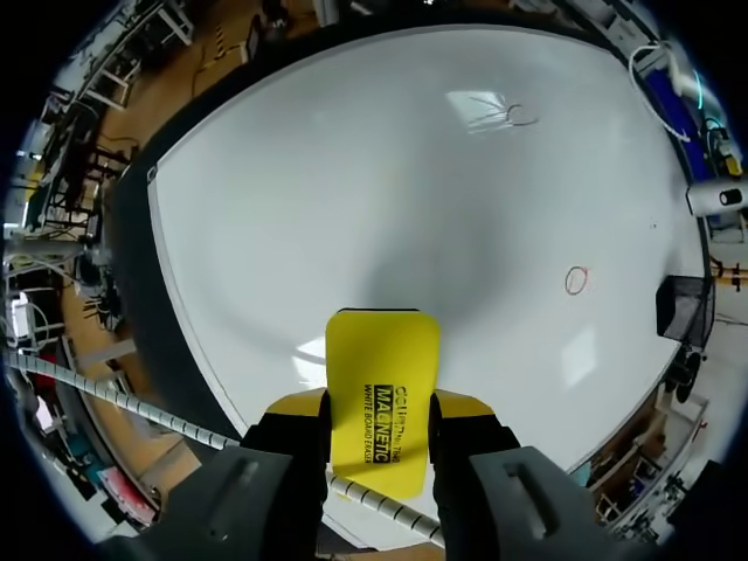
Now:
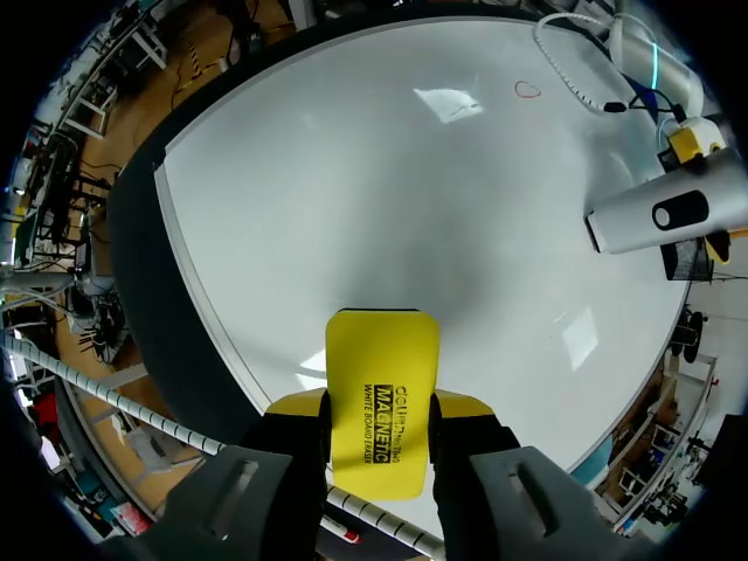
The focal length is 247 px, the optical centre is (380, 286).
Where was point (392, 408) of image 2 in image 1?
moved
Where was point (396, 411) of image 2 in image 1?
moved
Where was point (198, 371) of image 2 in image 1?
[178, 367]
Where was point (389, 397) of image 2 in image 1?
moved
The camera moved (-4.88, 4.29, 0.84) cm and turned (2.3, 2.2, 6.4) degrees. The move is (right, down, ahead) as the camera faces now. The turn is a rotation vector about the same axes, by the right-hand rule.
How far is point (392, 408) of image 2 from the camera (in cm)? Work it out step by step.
Match in image 1: it moved, so can't triangulate
Estimated depth: about 9.3 cm
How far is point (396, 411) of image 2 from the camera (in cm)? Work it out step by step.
Match in image 1: it moved, so can't triangulate
Estimated depth: about 9.3 cm
